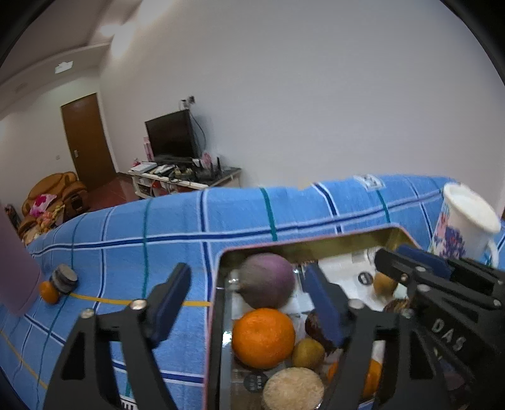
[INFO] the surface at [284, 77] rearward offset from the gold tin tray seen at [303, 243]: 0.76 metres.
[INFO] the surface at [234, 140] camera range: 1.41 metres.
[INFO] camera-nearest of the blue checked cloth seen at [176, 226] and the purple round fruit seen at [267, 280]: The purple round fruit.
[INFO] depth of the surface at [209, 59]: 1.11 metres.
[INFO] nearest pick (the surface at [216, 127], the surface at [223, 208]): The surface at [223, 208].
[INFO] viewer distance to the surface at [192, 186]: 1.34 metres.
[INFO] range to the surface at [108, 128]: 2.93 metres.
